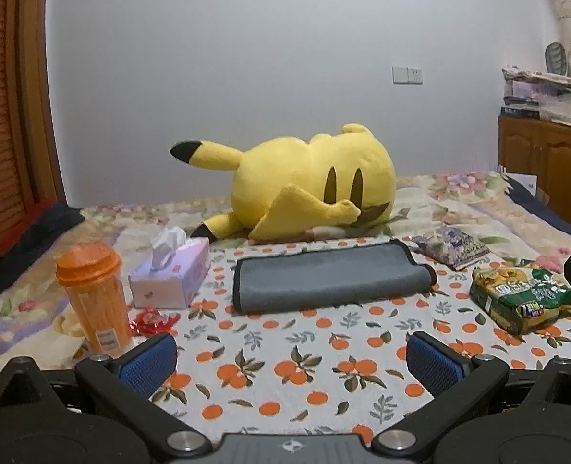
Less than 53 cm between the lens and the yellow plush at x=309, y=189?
No
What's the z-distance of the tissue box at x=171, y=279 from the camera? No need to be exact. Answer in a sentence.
The z-distance from the camera to the tissue box at x=171, y=279 is 50 cm.
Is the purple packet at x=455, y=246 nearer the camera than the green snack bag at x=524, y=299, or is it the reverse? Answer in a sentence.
Depth-wise, of the purple packet at x=455, y=246 and the green snack bag at x=524, y=299, the nearer is the green snack bag.
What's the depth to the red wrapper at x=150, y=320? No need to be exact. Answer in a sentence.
From the lens, the red wrapper at x=150, y=320 is about 46 cm away.
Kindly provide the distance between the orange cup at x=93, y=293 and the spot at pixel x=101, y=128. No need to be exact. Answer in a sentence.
The spot at pixel x=101, y=128 lies at a distance from the orange cup at x=93, y=293 of about 172 cm.
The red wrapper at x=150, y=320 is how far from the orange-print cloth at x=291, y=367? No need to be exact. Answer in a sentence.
Measured point to point, the orange-print cloth at x=291, y=367 and the red wrapper at x=150, y=320 are 21 cm apart.
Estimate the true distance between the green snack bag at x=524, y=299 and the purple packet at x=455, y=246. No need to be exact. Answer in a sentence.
In the real scene, the green snack bag at x=524, y=299 and the purple packet at x=455, y=246 are separated by 22 cm, point to point.
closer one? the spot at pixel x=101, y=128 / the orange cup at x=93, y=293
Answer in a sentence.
When the spot at pixel x=101, y=128 and the orange cup at x=93, y=293 are compared by distance to the camera, the closer is the orange cup at x=93, y=293.
